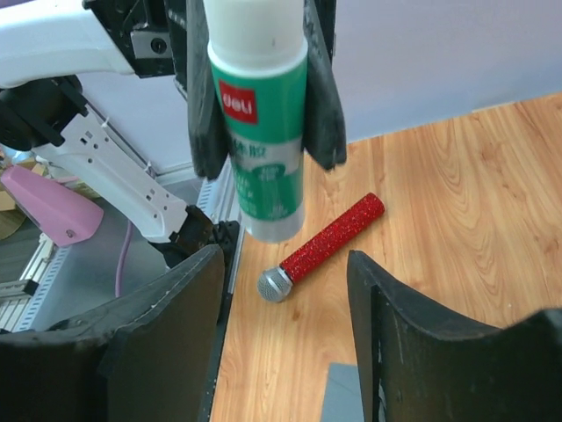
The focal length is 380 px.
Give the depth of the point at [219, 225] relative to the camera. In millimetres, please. around 711 millimetres
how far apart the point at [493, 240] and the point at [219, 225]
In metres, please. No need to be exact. around 0.46 metres
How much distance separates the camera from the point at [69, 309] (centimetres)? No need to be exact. around 76 centimetres
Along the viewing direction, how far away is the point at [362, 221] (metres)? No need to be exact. around 0.58 metres
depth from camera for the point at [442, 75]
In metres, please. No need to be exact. around 0.66 metres
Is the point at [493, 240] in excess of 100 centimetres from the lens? no
